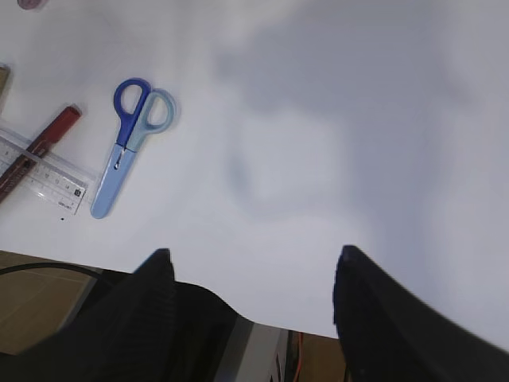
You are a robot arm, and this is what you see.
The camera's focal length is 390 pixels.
1. After trading the spots of the blue scissors @ [135, 125] and the ruler @ [48, 181], which way would the ruler @ [48, 181] have moved in the picture, right or left?
Right
2. If the ruler @ [48, 181] had been mistakenly moved to exactly where the blue scissors @ [135, 125] is, which way would it need to go back in the image, right or left?
Left
